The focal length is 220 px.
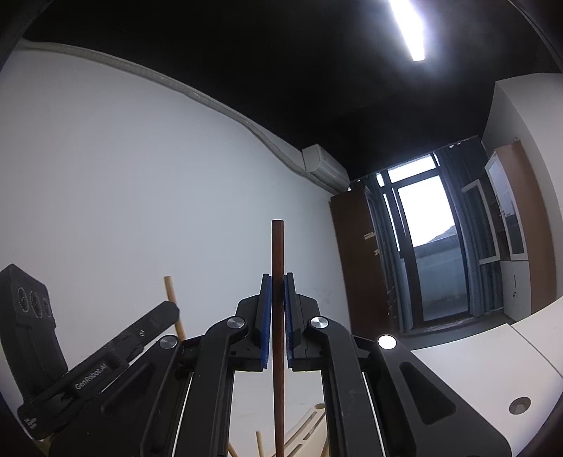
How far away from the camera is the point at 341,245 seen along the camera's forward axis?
226.8 cm

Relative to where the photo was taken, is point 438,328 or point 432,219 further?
point 432,219

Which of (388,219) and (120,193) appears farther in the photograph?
(388,219)

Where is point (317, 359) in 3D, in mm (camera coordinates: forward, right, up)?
(70, 14, -47)

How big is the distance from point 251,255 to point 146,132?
909 mm

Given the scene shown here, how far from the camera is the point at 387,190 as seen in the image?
2.990m

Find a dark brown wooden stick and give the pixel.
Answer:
(278, 253)

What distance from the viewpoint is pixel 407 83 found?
1469 mm

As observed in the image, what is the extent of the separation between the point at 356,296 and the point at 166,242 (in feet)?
6.244

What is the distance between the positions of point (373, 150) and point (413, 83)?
1.183 metres

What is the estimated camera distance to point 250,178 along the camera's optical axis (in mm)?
1428

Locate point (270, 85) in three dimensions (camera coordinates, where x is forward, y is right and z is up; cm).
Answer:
(148.2, -8.6, 120.1)

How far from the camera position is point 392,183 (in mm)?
2957

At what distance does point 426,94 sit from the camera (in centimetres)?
155.4

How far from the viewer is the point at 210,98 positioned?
4.114 feet

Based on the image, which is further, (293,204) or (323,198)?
(323,198)

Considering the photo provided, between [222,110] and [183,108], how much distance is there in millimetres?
333

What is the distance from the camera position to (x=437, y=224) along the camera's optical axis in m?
2.498
